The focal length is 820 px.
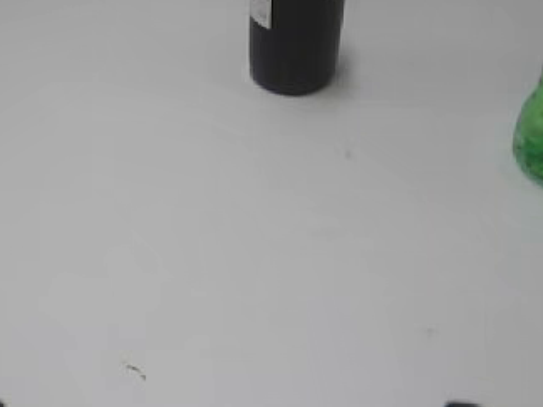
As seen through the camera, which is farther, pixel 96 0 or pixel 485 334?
pixel 96 0

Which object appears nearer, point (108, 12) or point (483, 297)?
point (483, 297)

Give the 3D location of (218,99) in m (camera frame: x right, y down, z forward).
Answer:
(-0.034, -0.066, 0.529)

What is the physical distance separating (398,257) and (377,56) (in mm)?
186

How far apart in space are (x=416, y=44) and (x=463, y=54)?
32 millimetres

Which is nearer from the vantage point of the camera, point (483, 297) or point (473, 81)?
point (483, 297)

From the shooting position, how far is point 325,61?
0.53m

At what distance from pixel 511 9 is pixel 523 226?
0.23 meters

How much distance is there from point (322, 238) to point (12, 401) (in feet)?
0.60

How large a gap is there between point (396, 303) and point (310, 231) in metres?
0.06

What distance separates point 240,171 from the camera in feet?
1.58

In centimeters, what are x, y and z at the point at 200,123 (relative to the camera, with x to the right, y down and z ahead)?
(-4.4, -5.0, 50.9)

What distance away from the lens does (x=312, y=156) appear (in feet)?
1.63

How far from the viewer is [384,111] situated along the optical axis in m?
0.53

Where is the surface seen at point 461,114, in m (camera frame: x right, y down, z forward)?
(0.119, -0.056, 0.536)

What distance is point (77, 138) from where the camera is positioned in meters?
0.49

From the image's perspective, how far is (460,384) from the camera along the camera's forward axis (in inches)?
15.29

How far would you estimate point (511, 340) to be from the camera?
409 mm

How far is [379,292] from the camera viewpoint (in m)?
0.42

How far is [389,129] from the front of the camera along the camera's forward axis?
1.709ft

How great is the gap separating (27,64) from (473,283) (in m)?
0.31
